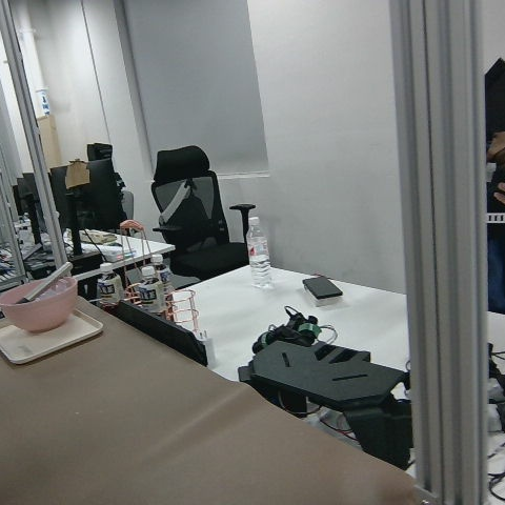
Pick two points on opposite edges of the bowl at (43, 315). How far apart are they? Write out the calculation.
True size ≈ 16.9 cm
Edges: (4, 312), (75, 300)
Size in the image = √((75 − 4)² + (312 − 300)²) = 72 px
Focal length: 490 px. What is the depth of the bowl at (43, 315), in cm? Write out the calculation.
Distance = focal length × true size ÷ size in the image = 490 × 16.9 ÷ 72 = 115.0 cm
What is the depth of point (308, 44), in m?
2.83
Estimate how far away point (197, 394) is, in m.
0.81
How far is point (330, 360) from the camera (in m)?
0.81
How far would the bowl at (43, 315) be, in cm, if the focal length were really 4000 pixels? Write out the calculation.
Distance = focal length × true size ÷ size in the image = 4000 × 16.9 ÷ 72 = 938.9 cm
